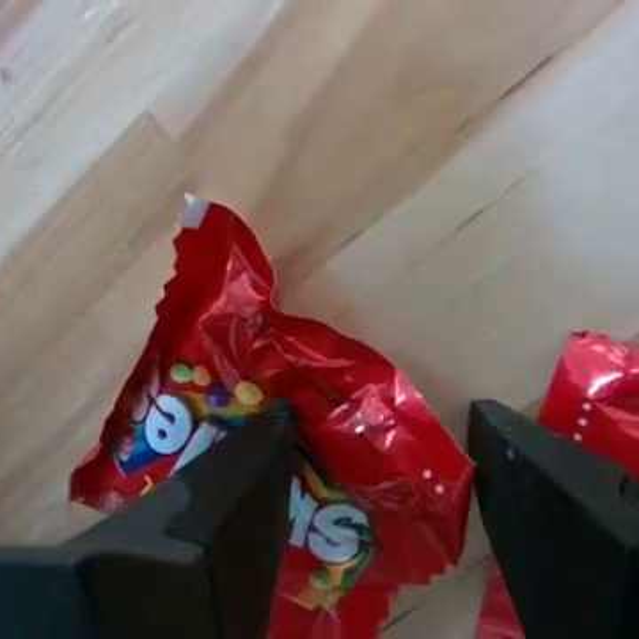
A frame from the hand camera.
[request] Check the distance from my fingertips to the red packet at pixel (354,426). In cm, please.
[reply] 1.5 cm
